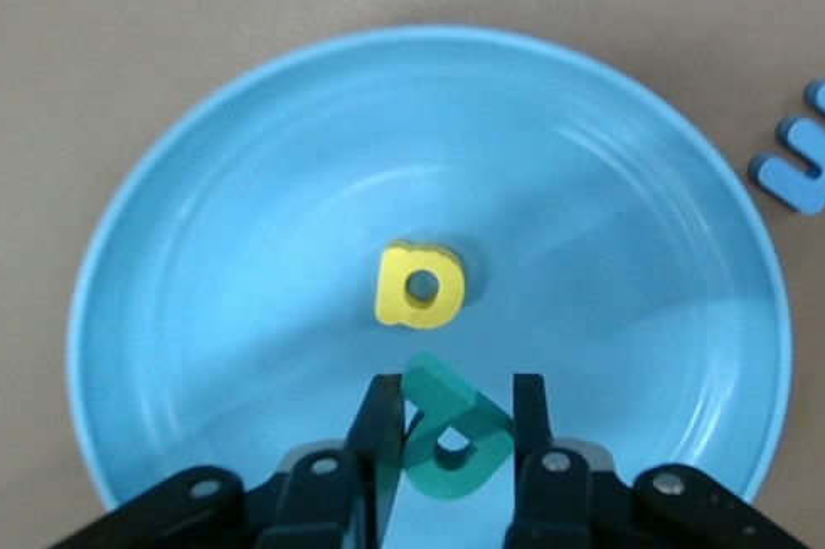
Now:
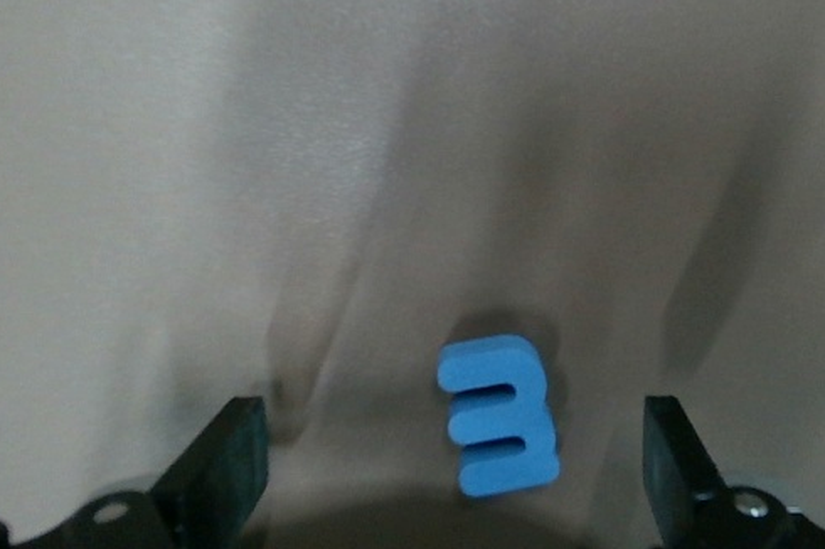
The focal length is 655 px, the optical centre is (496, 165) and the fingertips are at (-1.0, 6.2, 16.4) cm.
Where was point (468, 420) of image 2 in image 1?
[807, 132]
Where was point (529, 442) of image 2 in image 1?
[824, 175]
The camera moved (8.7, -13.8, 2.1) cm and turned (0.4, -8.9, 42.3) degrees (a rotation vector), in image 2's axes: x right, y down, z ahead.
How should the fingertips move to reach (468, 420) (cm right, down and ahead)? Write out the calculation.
In image 1: (807, 132)
Lens distortion: small
Corrected for the turn = (807, 132) rotated by (-0.4, 8.9, -42.3) degrees = (818, -121)
Shift in y = -121 − 420 = -541 px
Pixels from centre = -121 − 165 = -286 px
Depth = (focal length × move down − pixels from centre × move ahead) ÷ shift = (655 × (-13.8) − (-286) × 2.1) ÷ (-541) = (-9039 − (-600.6)) ÷ (-541) = -8438.4 ÷ (-541) = 15.6 cm
Right of the camera = (x − centre x) × depth ÷ focal length = (468 − 496) × 15.6 ÷ 655 = -0.7 cm
Down from the camera = (y − centre y) × depth ÷ focal length = (420 − 165) × 15.6 ÷ 655 = 6.1 cm
Offset = (right, down, depth) − fingertips = (-0.7, 6.1, 15.6) − (-1.0, 6.2, 16.4) = (0.3, -0.1, -0.8) cm
Between the fingers? yes
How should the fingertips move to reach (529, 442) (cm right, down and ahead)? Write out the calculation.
In image 1: (824, 175)
Lens distortion: small
Corrected for the turn = (824, 175) rotated by (-0.4, 8.9, -42.3) degrees = (866, -101)
Shift in y = -101 − 442 = -543 px
Pixels from centre = -101 − 165 = -266 px
Depth = (focal length × move down − pixels from centre × move ahead) ÷ shift = (655 × (-13.8) − (-266) × 2.1) ÷ (-543) = (-9039 − (-558.6)) ÷ (-543) = -8480.4 ÷ (-543) = 15.6 cm
Right of the camera = (x − centre x) × depth ÷ focal length = (529 − 496) × 15.6 ÷ 655 = 0.8 cm
Down from the camera = (y − centre y) × depth ÷ focal length = (442 − 165) × 15.6 ÷ 655 = 6.6 cm
Offset = (right, down, depth) − fingertips = (0.8, 6.6, 15.6) − (-1.0, 6.2, 16.4) = (1.8, 0.4, -0.8) cm
Between the fingers? yes
